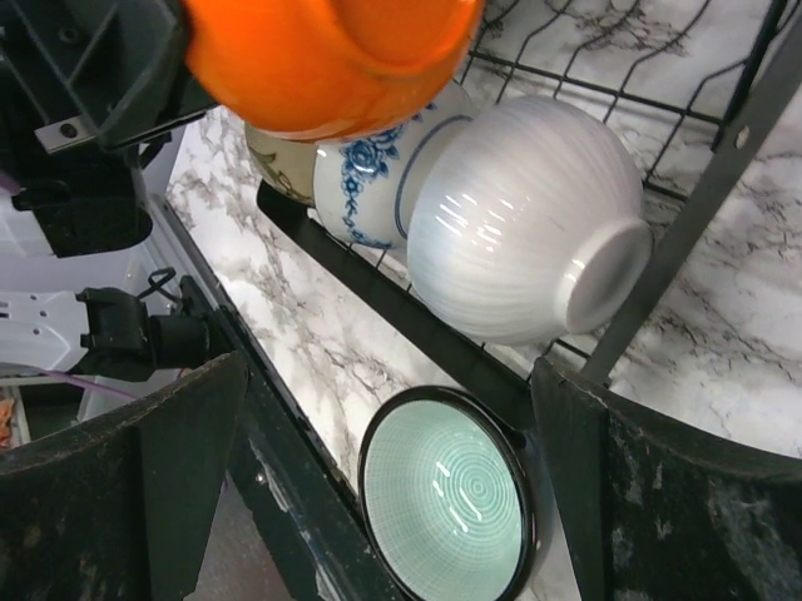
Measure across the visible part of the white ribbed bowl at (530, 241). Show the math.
True size: about 10.2 cm
Edges: (470, 334), (594, 119)
Apparent size = sqrt((594 - 470)^2 + (334 - 119)^2) = 248 px
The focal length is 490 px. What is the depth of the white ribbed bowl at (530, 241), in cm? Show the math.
Distance from the camera = focal length * true size / apparent size = 490 * 10.2 / 248 = 20.2 cm
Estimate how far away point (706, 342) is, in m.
0.241
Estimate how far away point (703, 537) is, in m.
0.064
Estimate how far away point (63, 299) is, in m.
0.460
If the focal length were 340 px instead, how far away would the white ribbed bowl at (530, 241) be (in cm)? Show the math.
Distance from the camera = focal length * true size / apparent size = 340 * 10.2 / 248 = 14.0 cm
